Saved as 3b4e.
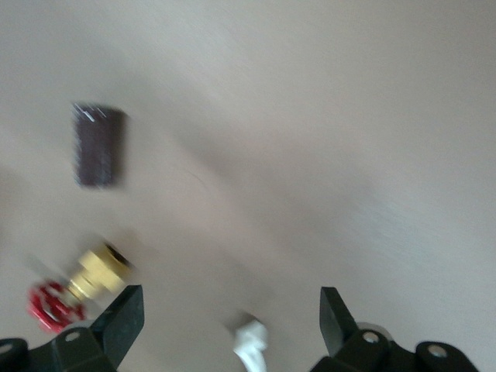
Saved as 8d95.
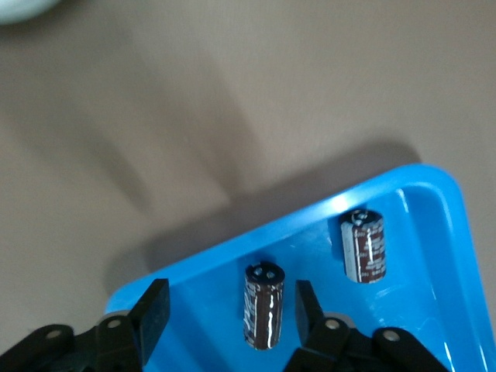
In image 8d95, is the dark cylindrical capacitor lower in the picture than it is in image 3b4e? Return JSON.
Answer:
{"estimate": "yes"}
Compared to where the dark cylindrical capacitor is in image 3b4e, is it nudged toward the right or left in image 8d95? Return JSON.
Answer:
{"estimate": "right"}
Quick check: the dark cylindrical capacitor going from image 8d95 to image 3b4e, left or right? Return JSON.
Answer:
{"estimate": "left"}
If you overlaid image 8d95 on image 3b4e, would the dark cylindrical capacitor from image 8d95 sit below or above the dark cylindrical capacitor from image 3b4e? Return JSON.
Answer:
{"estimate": "below"}
